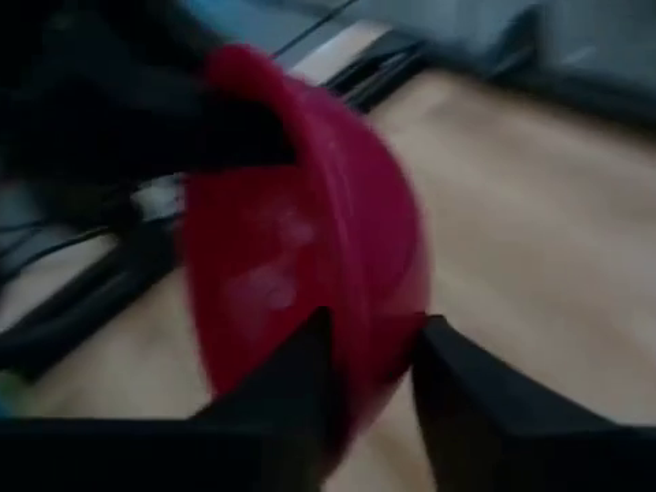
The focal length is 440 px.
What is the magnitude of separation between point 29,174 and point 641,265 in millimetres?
345

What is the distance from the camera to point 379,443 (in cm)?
28.0

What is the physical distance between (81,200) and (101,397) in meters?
0.17

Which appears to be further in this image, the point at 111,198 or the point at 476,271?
the point at 111,198

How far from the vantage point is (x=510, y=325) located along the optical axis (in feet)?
0.99

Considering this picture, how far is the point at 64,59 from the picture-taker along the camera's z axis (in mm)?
114

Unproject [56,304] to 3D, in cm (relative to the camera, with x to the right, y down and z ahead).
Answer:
(-26.3, 5.6, 43.0)

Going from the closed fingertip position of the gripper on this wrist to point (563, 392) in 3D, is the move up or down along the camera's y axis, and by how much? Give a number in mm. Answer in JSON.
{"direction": "down", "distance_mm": 70}

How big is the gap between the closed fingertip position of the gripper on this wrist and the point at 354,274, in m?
0.04

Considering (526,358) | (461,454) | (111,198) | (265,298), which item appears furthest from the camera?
(111,198)

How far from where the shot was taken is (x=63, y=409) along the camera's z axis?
0.37 m

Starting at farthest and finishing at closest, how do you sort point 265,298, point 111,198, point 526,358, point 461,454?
1. point 111,198
2. point 526,358
3. point 265,298
4. point 461,454

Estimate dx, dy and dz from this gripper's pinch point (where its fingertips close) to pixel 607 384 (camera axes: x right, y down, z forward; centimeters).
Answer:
(15.5, 6.3, 15.2)

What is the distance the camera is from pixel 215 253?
168 mm

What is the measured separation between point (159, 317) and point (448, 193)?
281 millimetres

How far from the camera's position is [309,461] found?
0.207ft

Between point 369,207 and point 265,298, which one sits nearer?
point 369,207

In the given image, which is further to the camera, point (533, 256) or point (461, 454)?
point (533, 256)

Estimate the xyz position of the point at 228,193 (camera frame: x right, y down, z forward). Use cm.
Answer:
(-3.6, -1.9, 16.3)

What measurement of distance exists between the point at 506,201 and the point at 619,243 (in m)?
0.09

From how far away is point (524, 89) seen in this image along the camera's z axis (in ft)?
1.44

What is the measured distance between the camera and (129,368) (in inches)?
14.86

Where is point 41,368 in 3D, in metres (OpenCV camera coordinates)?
(-0.264, 0.113, 0.408)

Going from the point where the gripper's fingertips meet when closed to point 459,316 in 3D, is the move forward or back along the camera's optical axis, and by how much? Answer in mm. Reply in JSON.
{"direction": "forward", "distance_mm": 207}

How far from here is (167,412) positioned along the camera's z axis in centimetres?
34.1

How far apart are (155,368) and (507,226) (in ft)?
1.01

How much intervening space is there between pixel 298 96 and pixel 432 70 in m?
0.47
